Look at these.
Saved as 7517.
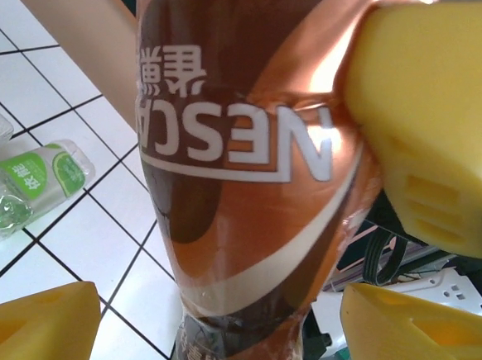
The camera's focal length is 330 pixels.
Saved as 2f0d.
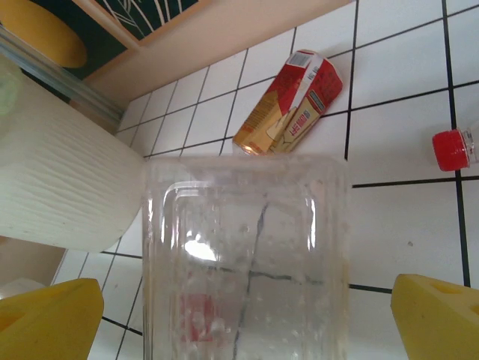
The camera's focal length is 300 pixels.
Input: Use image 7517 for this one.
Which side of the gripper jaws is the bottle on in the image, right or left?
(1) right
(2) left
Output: 2
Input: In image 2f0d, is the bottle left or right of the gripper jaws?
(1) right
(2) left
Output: 1
